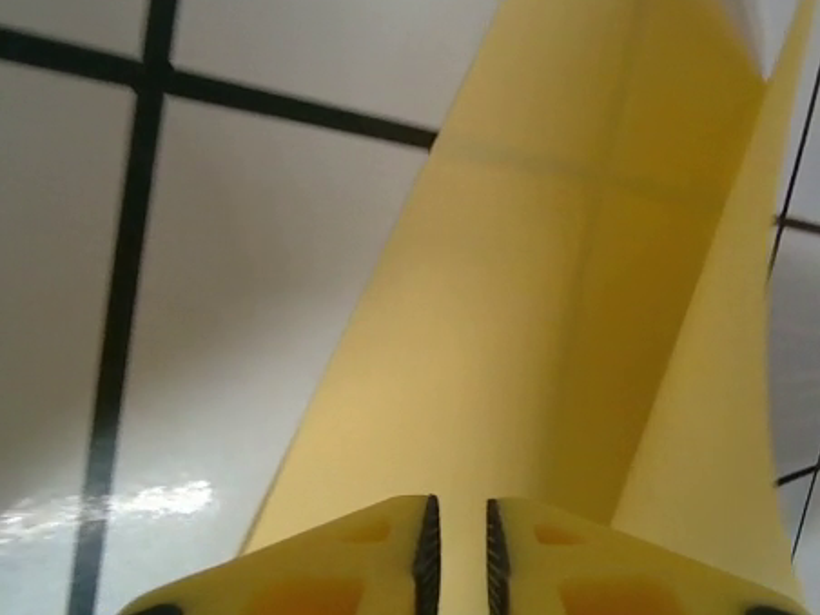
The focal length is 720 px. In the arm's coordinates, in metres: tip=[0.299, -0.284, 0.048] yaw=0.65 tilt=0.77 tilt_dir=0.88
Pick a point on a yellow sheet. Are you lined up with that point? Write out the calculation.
Yellow sheet: pixel (552, 343)
Where the gripper would land if it went straight down: (301, 418)
Gap right in the picture ≈ 0.064 m
Gap up in the picture ≈ -0.005 m (as if seen from straight overhead; perspective puts the point's pixel above the landing spot)
Picture right, in the arm's axes = (cos(yaw), sin(yaw)) = (cos(0.65), sin(0.65)) = (0.796, 0.605)
Picture up, in the arm's axes = (-sin(yaw), cos(yaw)) = (-0.605, 0.796)
Move = gap right * picture right + gap up * picture up = 0.064 * (0.796, 0.605) + (-0.005) * (-0.605, 0.796) = (0.054, 0.035) m
Goal = tip + move = (0.299, -0.284) + (0.054, 0.035) = (0.353, -0.249) m
Distance to move = sqrt(0.054^2 + 0.035^2) = 0.064 m
Lined up (within 0.02 m)? 0.064 >= 0.02, so no
